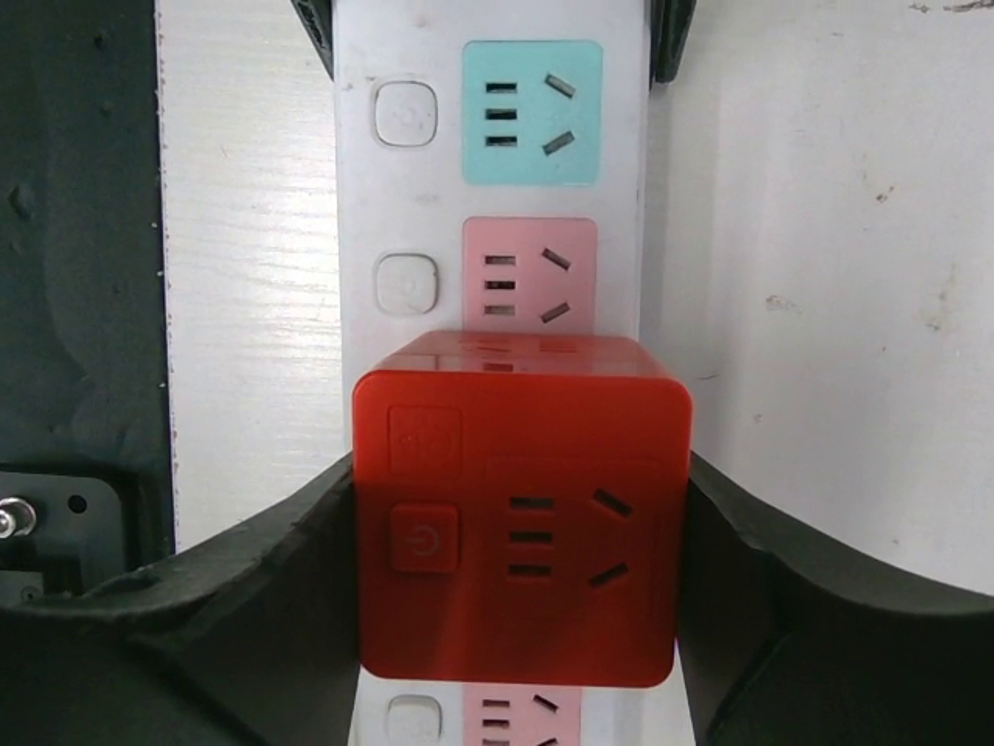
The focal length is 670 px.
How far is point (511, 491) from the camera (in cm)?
11.3
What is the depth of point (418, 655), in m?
0.119
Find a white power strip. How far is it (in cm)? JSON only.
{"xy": [491, 89], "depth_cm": 16.1}
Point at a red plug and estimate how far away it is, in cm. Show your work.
Location: (524, 428)
Endpoints: (357, 503), (681, 514)
Span in pixels = √((681 - 357)² + (514 - 503)²) = 324 px
Real span ≈ 5.6 cm
Distance = focal length × real span / span in pixels = 670 × 5.6 / 324 = 11.6 cm
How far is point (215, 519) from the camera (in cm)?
21.7
